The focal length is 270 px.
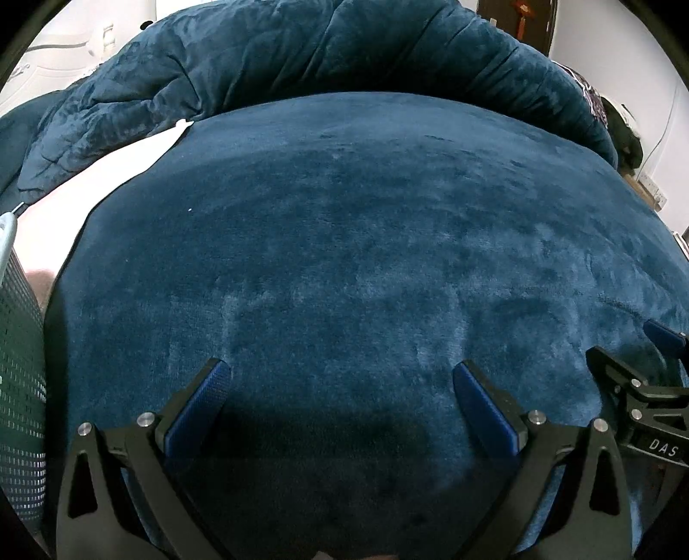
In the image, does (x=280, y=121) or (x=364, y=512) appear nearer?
(x=364, y=512)

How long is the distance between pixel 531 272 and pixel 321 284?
11.7 cm

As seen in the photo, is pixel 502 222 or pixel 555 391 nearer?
pixel 555 391

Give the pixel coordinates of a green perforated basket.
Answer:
(22, 388)

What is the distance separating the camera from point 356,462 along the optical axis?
0.076 metres

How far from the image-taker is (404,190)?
163mm

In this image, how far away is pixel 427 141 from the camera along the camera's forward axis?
0.805 feet

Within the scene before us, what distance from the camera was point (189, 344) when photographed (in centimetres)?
9.8

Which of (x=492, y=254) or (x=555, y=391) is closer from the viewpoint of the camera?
(x=555, y=391)

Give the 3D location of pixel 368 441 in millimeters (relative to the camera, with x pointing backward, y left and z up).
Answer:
(-80, -9, -53)

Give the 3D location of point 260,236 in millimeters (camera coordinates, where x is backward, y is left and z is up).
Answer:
(-135, 44, 27)

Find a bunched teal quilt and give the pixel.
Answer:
(280, 56)

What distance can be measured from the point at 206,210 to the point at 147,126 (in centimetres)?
41.1

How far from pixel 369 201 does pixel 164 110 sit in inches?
18.39

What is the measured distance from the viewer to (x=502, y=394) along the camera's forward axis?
73 mm

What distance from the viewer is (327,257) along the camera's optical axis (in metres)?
0.126

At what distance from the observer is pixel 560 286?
0.387 ft

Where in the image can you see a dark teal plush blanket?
(345,224)

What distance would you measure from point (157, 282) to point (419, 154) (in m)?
0.225

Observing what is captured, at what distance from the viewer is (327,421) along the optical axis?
8.4 centimetres
